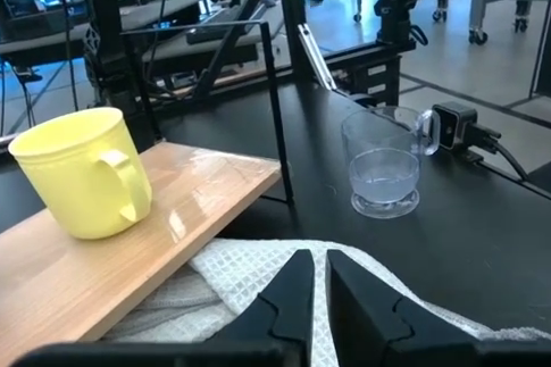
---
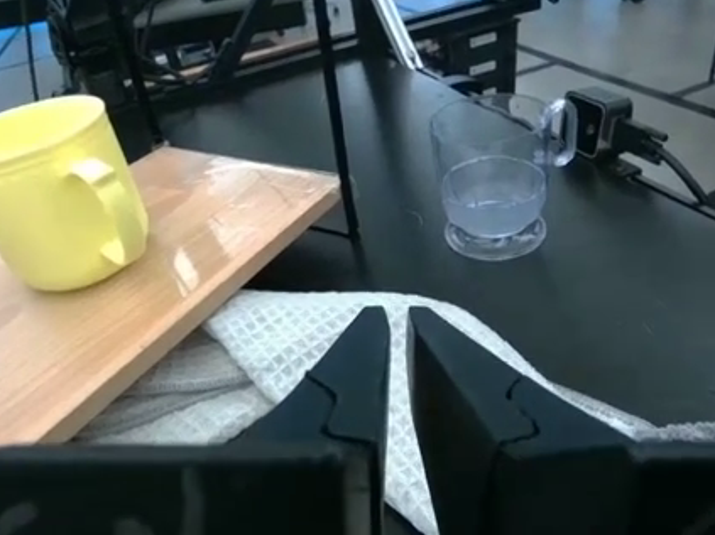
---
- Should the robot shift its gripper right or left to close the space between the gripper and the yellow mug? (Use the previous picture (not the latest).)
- left
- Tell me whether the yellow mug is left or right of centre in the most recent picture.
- left
